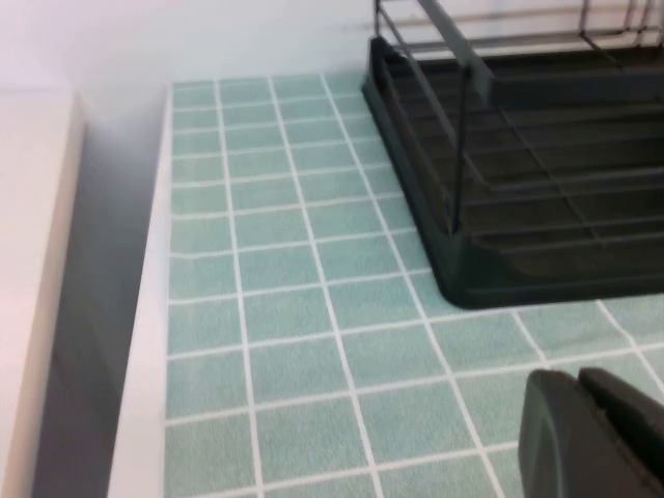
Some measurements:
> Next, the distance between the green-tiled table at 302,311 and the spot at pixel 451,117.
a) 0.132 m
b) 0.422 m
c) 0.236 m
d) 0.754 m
c
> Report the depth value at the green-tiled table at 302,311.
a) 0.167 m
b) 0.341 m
b
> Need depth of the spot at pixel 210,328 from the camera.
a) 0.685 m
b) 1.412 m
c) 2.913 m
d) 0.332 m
d
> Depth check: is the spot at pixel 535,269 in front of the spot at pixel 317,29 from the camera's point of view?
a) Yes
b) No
a
